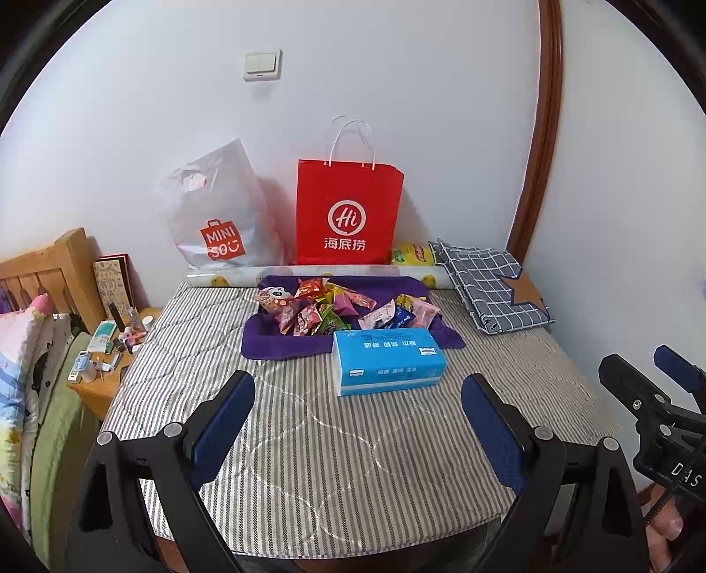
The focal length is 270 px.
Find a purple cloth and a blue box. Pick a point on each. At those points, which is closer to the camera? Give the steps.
Purple cloth: at (263, 343), depth: about 40.6 cm
Blue box: at (386, 359), depth: about 36.8 cm
Comparison: 36.8 < 40.6
Answer: blue box
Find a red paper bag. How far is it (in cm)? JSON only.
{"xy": [347, 203], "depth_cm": 57.6}
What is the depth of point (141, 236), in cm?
61.2
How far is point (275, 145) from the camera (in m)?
0.56
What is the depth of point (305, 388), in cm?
37.9
